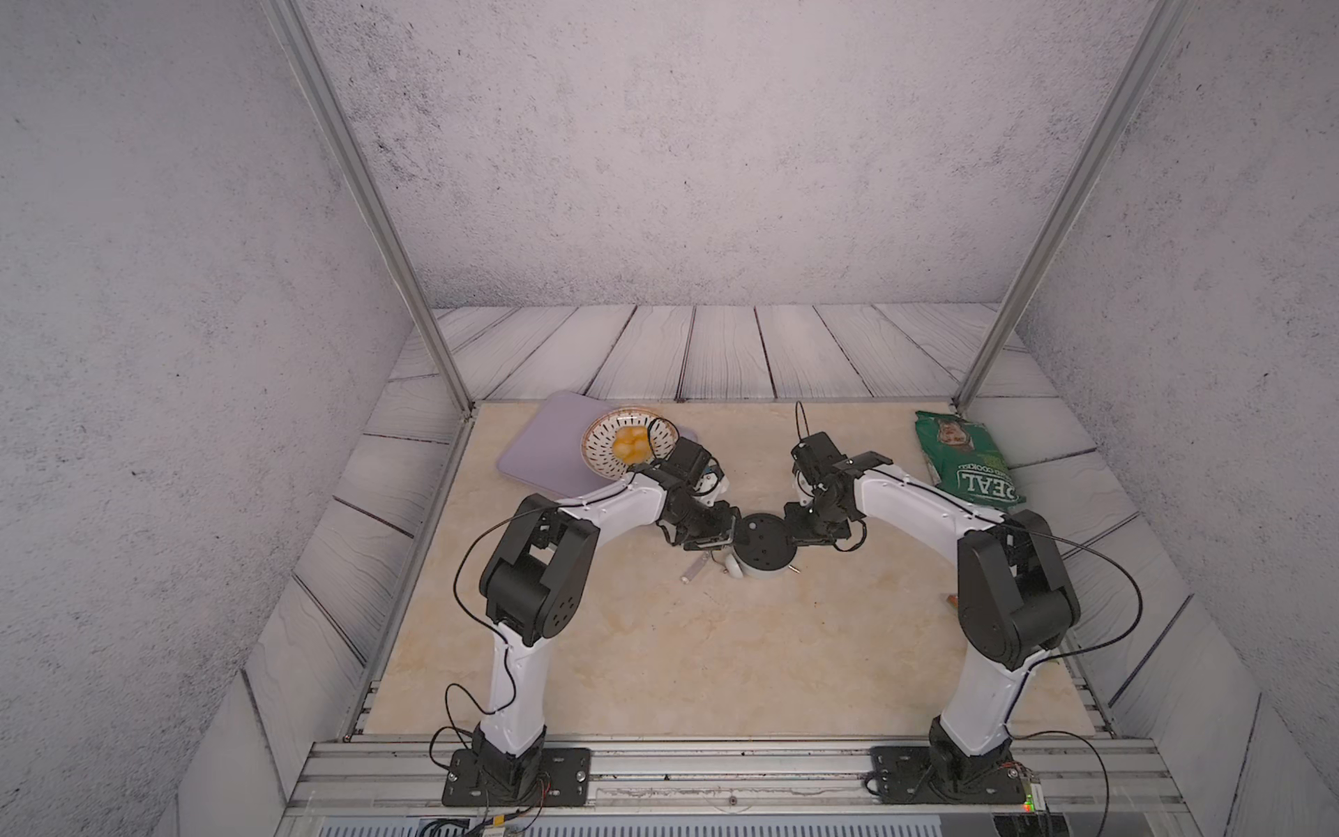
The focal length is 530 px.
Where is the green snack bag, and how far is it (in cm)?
(967, 462), 106.0 cm
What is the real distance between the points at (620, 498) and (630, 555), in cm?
36.9
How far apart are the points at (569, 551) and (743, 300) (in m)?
0.703
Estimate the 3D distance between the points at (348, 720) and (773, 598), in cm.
71.9
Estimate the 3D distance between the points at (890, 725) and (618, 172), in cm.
98.0
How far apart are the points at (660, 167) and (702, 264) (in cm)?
19.2
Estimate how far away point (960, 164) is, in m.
0.875
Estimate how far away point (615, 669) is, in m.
0.856
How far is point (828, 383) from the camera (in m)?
1.234
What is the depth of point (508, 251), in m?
0.990
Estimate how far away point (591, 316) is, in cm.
109.9
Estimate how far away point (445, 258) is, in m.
0.996
